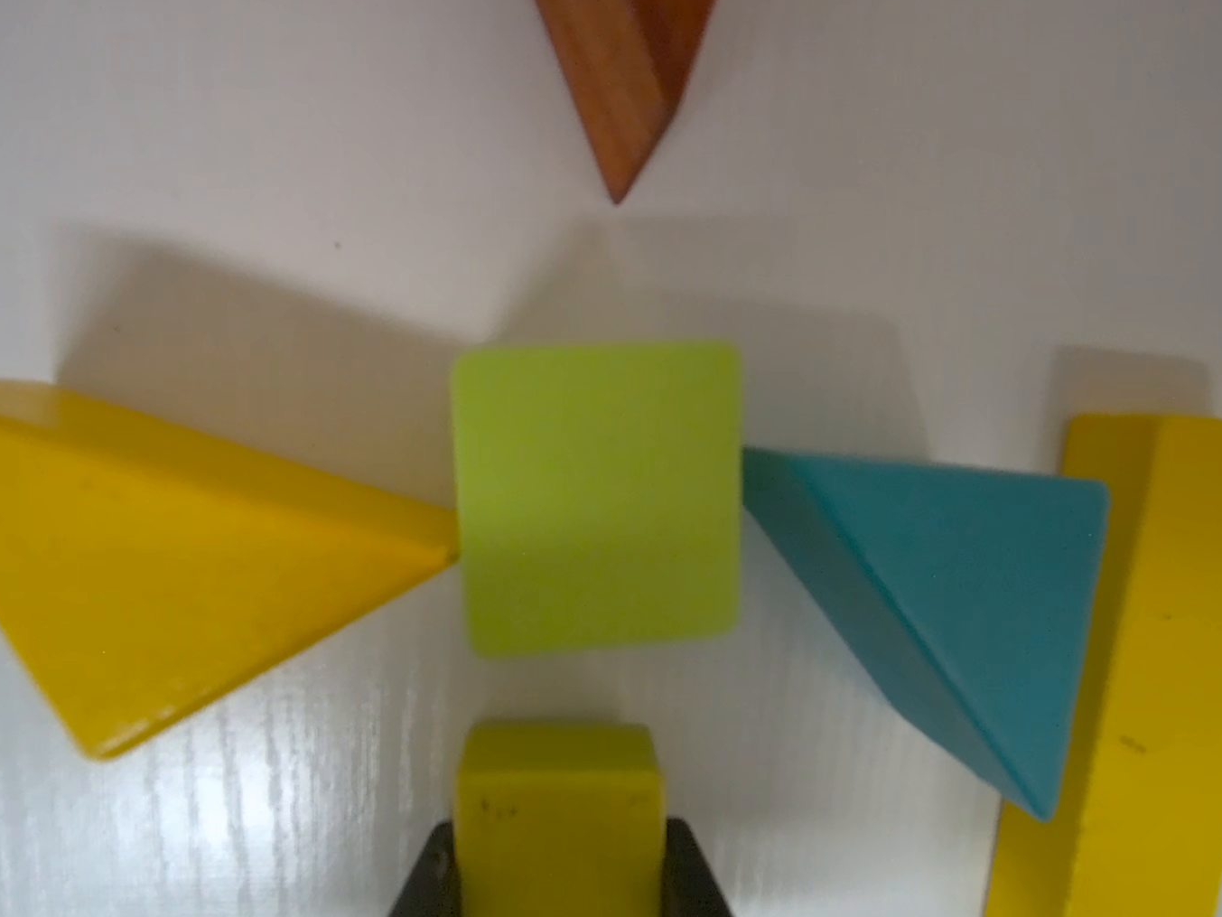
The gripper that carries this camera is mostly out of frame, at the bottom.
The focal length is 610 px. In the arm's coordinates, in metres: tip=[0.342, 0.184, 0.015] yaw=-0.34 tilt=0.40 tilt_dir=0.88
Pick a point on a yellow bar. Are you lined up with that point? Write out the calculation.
Yellow bar: at (558, 875)
Where the gripper would land: (557, 862)
Error right in the image ≈ -0.001 m
Error up in the image ≈ 0.006 m (measured in the arm's xy plane; from this camera angle, the point appears below the landing spot)
Image right, in the arm's axes = (cos(yaw), sin(yaw)) = (cos(-0.34), sin(-0.34)) = (0.943, -0.333)
Image up, in the arm's axes = (-sin(yaw), cos(yaw)) = (0.333, 0.943)
Move = error right × image right + error up × image up = -0.001 × (0.943, -0.333) + 0.006 × (0.333, 0.943) = (0.001, 0.006) m
Target = tip + move = (0.342, 0.184) + (0.001, 0.006) = (0.343, 0.190) m
Distance to move = √(0.001² + 0.006²) = 0.006 m
Lined up (within 0.02 m)? 0.006 < 0.02, so yes
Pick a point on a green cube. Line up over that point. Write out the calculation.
Green cube: at (596, 497)
Where the gripper would land: (557, 862)
Error right in the image ≈ 0.001 m
Error up in the image ≈ 0.054 m
Image right, in the arm's axes = (cos(yaw), sin(yaw)) = (cos(-0.34), sin(-0.34)) = (0.943, -0.333)
Image up, in the arm's axes = (-sin(yaw), cos(yaw)) = (0.333, 0.943)
Move = error right × image right + error up × image up = 0.001 × (0.943, -0.333) + 0.054 × (0.333, 0.943) = (0.019, 0.051) m
Target = tip + move = (0.342, 0.184) + (0.019, 0.051) = (0.361, 0.235) m
Distance to move = √(0.019² + 0.051²) = 0.054 m
Lined up before moving (within 0.02 m)? 0.054 ≥ 0.02, so no
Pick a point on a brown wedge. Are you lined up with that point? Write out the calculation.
Brown wedge: at (620, 70)
Where the gripper would land: (557, 862)
Error right in the image ≈ 0.005 m
Error up in the image ≈ 0.104 m
Image right, in the arm's axes = (cos(yaw), sin(yaw)) = (cos(-0.34), sin(-0.34)) = (0.943, -0.333)
Image up, in the arm's axes = (-sin(yaw), cos(yaw)) = (0.333, 0.943)
Move = error right × image right + error up × image up = 0.005 × (0.943, -0.333) + 0.104 × (0.333, 0.943) = (0.039, 0.096) m
Target = tip + move = (0.342, 0.184) + (0.039, 0.096) = (0.381, 0.280) m
Distance to move = √(0.039² + 0.096²) = 0.104 m
Lined up (within 0.02 m)? 0.104 ≥ 0.02, so no
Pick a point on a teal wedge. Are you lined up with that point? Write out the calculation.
Teal wedge: at (957, 587)
Where the gripper would land: (557, 862)
Error right in the image ≈ 0.047 m
Error up in the image ≈ 0.044 m
Image right, in the arm's axes = (cos(yaw), sin(yaw)) = (cos(-0.34), sin(-0.34)) = (0.943, -0.333)
Image up, in the arm's axes = (-sin(yaw), cos(yaw)) = (0.333, 0.943)
Move = error right × image right + error up × image up = 0.047 × (0.943, -0.333) + 0.044 × (0.333, 0.943) = (0.059, 0.026) m
Target = tip + move = (0.342, 0.184) + (0.059, 0.026) = (0.401, 0.210) m
Distance to move = √(0.059² + 0.026²) = 0.064 m
Lined up (within 0.02 m)? 0.064 ≥ 0.02, so no
